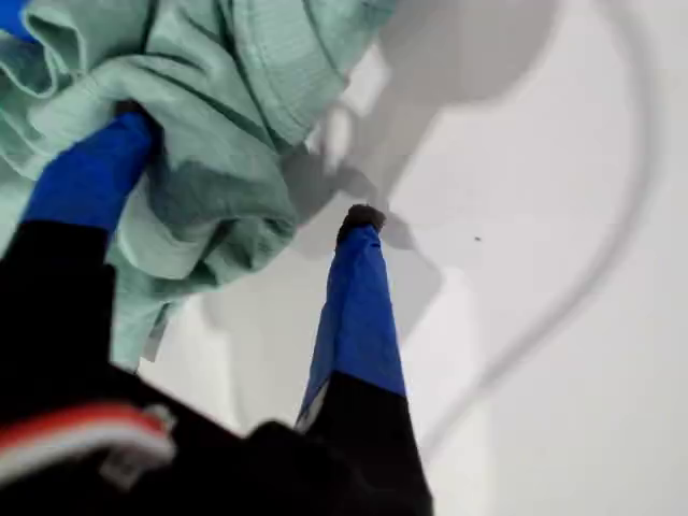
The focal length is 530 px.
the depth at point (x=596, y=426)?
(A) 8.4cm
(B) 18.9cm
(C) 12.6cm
B
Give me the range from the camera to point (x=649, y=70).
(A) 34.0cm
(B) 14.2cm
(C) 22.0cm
B
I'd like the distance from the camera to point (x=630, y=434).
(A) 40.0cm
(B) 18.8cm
B
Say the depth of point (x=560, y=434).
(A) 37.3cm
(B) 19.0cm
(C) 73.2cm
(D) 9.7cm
B
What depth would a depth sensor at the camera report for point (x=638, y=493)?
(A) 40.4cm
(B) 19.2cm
B
